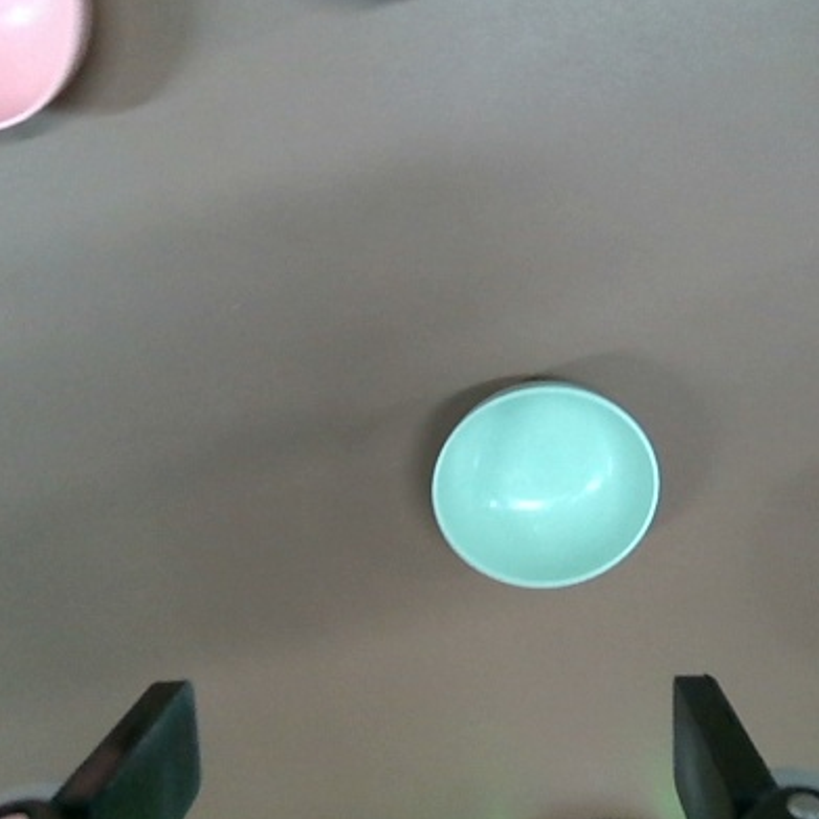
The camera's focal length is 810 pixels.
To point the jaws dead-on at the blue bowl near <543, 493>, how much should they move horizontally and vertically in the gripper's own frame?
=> right by 49 mm, then down by 50 mm
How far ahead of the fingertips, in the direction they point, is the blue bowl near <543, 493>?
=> around 372 mm
